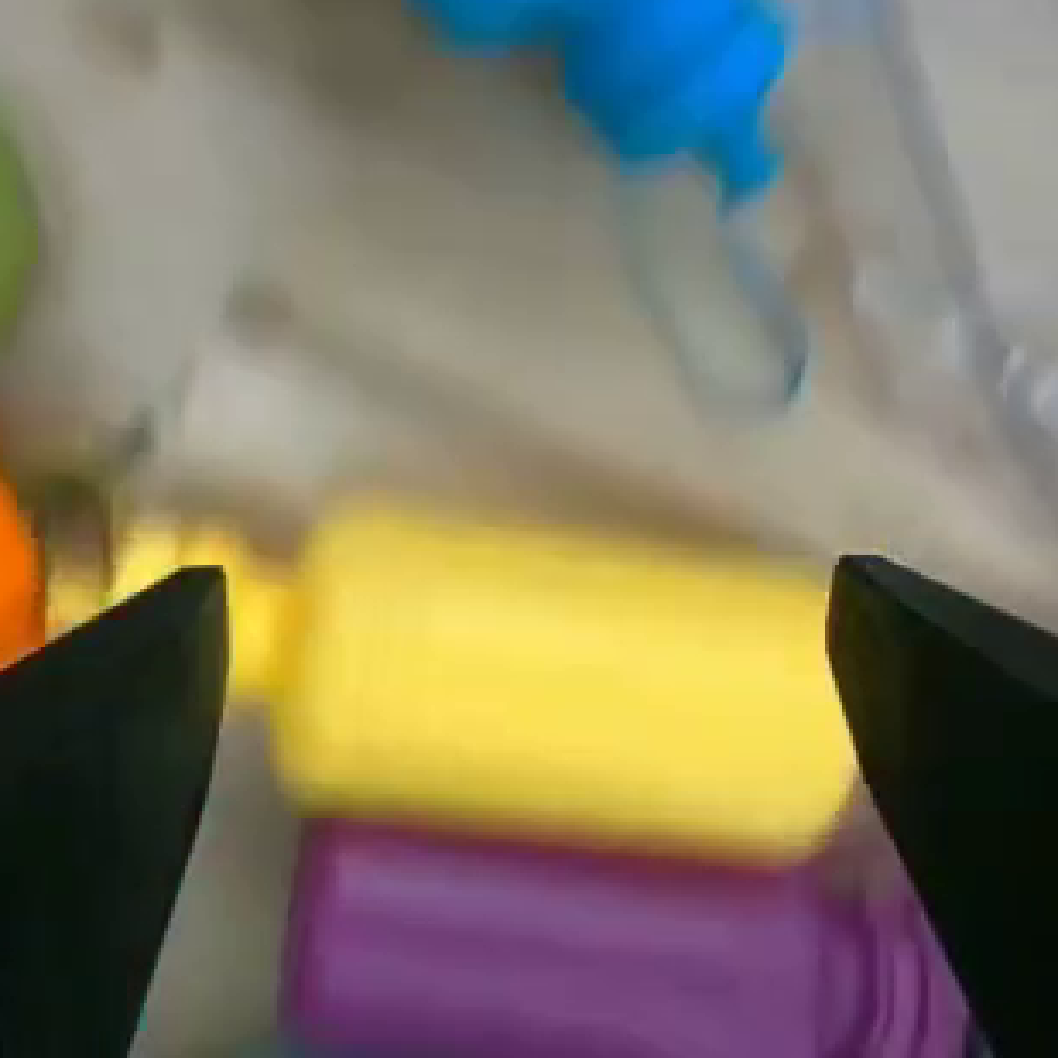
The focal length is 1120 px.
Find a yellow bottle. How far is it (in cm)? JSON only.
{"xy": [535, 683], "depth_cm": 26.1}
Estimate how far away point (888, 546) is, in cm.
32.6
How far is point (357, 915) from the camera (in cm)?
27.6
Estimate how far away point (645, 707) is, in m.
0.265
